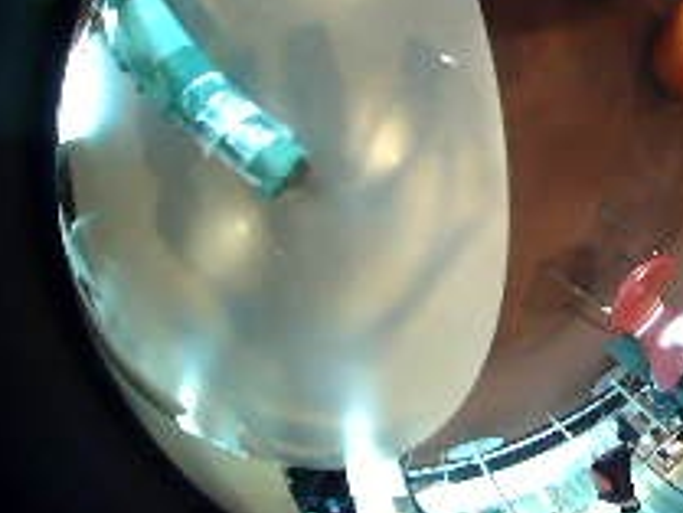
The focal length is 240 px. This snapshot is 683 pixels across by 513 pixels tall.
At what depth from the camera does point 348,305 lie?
17.3 cm

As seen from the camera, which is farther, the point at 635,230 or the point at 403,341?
the point at 635,230

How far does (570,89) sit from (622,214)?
0.835 metres

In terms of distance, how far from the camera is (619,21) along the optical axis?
21.0 cm

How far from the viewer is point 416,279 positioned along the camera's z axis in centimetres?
15.4

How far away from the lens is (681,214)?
604mm

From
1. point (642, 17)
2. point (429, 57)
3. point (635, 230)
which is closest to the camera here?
point (429, 57)

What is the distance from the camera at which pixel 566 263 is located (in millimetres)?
924

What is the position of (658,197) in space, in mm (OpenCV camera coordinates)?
(1800, -144, 604)

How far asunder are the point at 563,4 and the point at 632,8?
502 millimetres

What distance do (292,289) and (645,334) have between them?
1.408 m

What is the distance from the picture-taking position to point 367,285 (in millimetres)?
162

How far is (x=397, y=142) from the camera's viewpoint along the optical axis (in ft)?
0.364

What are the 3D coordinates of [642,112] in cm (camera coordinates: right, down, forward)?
(136.7, -59.2, 39.6)

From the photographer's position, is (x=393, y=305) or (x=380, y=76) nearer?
(x=380, y=76)

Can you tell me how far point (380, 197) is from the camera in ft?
0.424

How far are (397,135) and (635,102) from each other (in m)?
1.419

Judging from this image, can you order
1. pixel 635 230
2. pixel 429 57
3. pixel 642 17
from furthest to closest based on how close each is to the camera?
pixel 635 230 > pixel 642 17 > pixel 429 57

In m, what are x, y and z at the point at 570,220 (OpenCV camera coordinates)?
(1.002, -0.083, 0.798)

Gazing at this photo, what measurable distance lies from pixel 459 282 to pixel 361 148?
0.330ft

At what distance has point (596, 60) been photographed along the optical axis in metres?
0.375

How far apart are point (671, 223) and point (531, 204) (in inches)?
56.40

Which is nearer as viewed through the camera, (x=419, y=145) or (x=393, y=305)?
(x=419, y=145)
